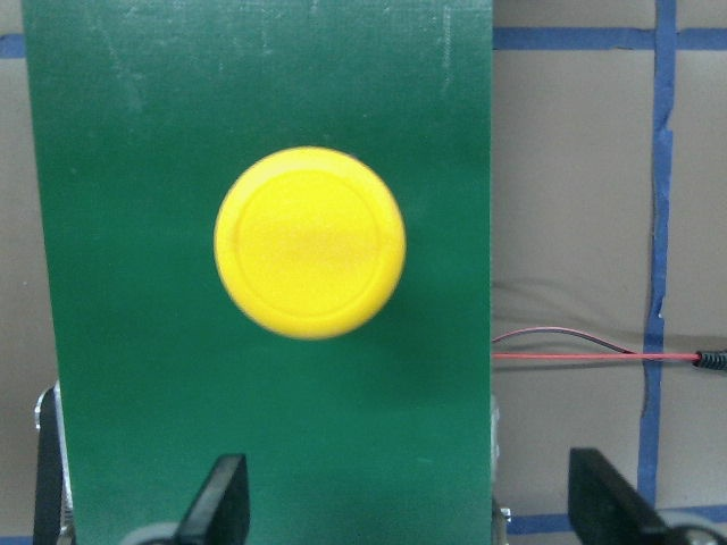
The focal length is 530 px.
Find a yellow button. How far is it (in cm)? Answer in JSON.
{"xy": [311, 239], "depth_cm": 13.8}
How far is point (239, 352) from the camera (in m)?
0.182
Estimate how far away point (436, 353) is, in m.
0.183
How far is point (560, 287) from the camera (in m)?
0.256
